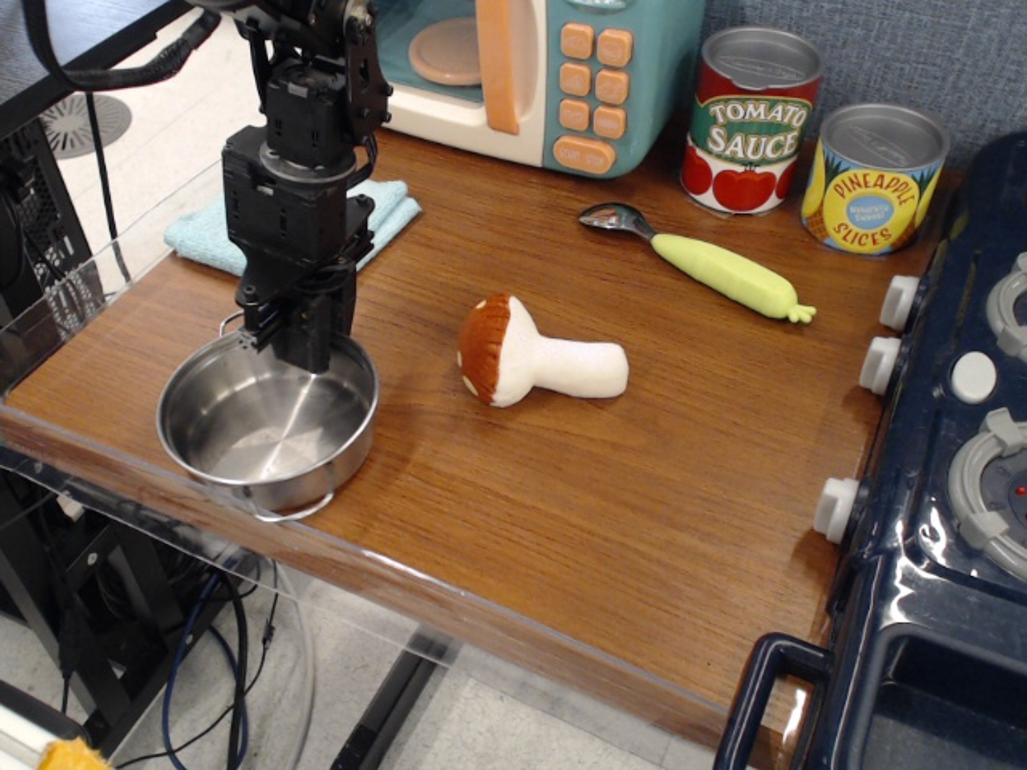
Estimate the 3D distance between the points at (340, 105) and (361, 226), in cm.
9.6
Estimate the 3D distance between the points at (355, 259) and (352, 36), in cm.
12.3
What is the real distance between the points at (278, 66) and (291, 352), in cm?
13.4
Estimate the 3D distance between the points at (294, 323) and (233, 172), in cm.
7.1
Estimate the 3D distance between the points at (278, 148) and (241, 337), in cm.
8.2
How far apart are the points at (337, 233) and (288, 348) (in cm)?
6.6
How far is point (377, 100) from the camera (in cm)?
40.7
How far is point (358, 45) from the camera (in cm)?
37.0
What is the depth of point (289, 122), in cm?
39.2
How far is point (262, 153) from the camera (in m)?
0.41
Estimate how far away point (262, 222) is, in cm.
42.5
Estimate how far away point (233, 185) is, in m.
0.42
